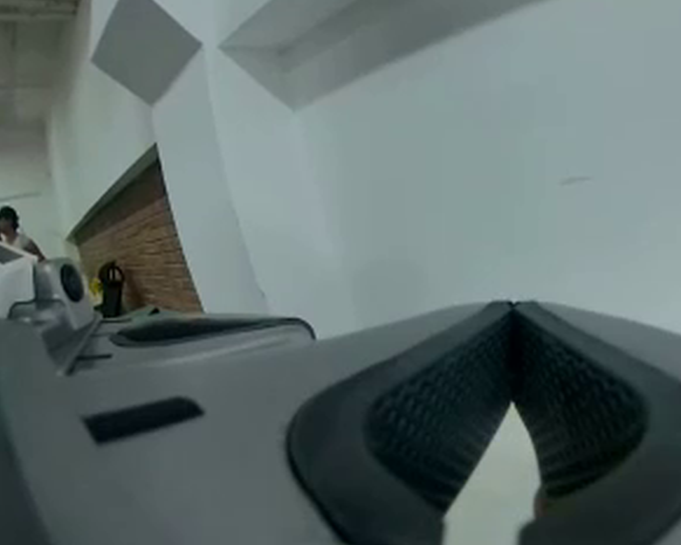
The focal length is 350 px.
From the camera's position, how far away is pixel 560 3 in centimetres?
32.5

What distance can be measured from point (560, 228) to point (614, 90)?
0.23 m

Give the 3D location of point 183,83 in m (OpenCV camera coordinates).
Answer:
(-0.381, -0.380, 0.767)

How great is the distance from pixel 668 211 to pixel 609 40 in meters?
0.27

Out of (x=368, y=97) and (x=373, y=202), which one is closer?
(x=368, y=97)

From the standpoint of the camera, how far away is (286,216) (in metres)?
0.80

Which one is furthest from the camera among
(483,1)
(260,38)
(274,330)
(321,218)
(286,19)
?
(321,218)

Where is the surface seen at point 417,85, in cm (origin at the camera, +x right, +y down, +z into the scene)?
(11.4, -31.6, 55.0)

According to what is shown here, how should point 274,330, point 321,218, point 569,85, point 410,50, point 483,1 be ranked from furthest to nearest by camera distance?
point 321,218, point 410,50, point 483,1, point 569,85, point 274,330

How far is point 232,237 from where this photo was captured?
0.79m

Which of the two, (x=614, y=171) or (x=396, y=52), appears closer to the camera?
(x=614, y=171)

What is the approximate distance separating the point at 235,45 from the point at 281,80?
0.13 m

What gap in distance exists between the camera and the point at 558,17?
0.34m

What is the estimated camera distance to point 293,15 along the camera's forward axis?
23.60 inches

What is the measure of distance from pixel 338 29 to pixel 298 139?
0.27m

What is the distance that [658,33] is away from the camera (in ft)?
0.82

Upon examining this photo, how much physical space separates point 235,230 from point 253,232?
3.9 cm

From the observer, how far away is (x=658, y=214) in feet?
1.19

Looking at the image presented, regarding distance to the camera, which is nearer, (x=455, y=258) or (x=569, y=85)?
(x=569, y=85)

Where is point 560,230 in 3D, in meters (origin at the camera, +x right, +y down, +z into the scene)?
(0.331, -0.047, 0.481)

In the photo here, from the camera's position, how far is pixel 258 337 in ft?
0.56

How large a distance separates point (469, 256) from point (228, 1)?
2.250ft

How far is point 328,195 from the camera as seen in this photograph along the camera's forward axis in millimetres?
817
